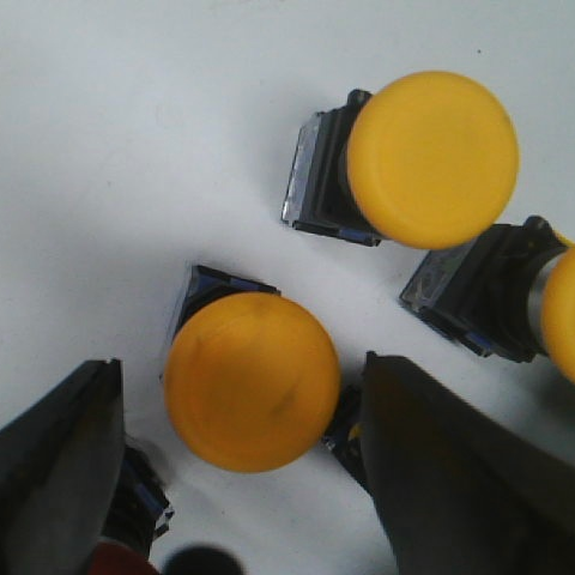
1. How broad is the yellow cap at [434, 143]? No need to be exact. Use a full sentence.
To fit around the yellow cap at [434, 143], the fingers should spread 4 centimeters.
